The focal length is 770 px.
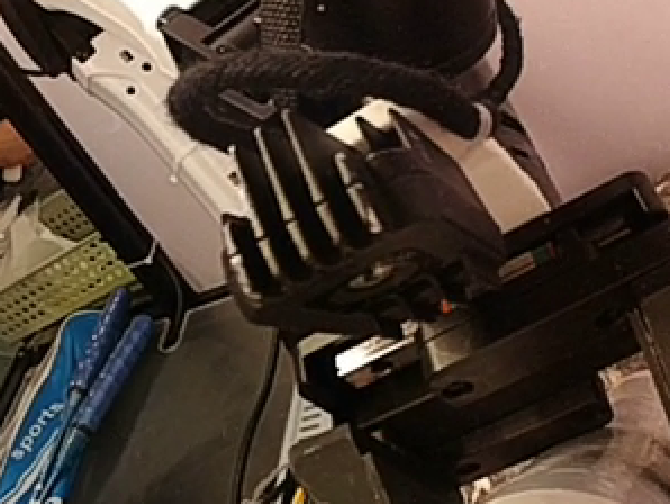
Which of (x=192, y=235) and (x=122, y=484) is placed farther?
(x=192, y=235)

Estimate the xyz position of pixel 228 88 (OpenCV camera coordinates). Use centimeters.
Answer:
(-1.8, -2.9, 13.3)

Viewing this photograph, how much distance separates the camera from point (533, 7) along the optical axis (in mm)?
598

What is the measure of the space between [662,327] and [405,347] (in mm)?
64

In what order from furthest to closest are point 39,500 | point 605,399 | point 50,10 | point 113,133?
point 113,133 > point 39,500 > point 50,10 > point 605,399

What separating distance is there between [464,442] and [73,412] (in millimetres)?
600

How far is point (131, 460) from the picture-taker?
662mm

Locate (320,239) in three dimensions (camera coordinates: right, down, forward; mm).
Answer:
(-2, -2, 107)

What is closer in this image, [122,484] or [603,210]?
[603,210]

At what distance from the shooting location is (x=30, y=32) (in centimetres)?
42.3

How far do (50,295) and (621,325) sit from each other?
0.856m

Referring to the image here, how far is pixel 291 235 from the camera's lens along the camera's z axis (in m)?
0.109

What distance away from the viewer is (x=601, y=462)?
155 mm

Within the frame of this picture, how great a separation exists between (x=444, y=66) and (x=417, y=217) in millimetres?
110

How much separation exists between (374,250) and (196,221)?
675 mm

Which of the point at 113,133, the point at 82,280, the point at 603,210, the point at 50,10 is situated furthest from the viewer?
the point at 82,280

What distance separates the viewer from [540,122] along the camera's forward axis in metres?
0.663

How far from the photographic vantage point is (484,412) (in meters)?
0.196

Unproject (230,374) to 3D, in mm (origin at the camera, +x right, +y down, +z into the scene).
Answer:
(-95, 112, 694)

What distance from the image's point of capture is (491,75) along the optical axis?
221 mm

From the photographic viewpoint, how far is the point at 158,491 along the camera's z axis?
613 mm

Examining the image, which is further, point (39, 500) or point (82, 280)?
point (82, 280)

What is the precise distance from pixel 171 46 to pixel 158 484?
1.439 feet
